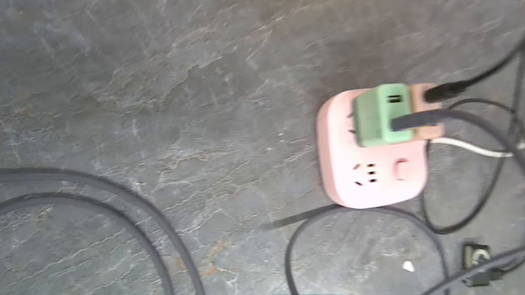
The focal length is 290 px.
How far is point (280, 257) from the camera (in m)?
0.253
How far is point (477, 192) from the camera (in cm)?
34.0
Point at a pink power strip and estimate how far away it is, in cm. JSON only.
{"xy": [379, 176], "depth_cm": 25.9}
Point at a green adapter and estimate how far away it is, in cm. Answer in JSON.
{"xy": [381, 104], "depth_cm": 21.2}
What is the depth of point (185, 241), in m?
0.228
